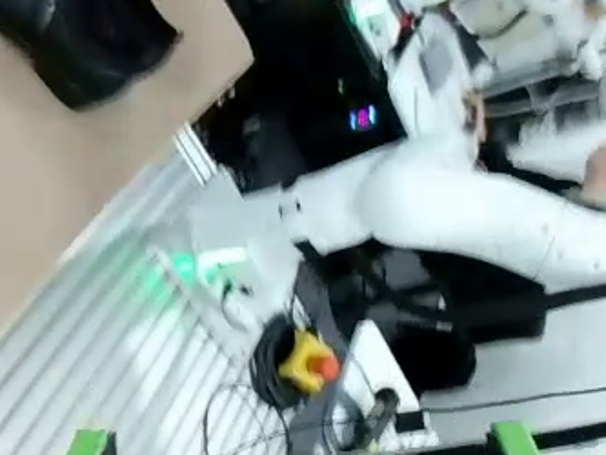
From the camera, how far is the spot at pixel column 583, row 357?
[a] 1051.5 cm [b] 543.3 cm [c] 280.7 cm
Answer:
[c]
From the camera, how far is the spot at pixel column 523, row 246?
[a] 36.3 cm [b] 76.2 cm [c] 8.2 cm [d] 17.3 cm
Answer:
[b]
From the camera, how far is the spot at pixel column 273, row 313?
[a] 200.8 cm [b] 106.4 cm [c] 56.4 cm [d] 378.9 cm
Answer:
[b]
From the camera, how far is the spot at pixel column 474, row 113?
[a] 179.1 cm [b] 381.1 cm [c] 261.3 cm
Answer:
[c]
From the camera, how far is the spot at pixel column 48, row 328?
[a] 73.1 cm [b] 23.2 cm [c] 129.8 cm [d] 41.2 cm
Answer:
[a]
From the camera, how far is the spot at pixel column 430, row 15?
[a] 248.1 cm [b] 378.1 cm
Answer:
[a]
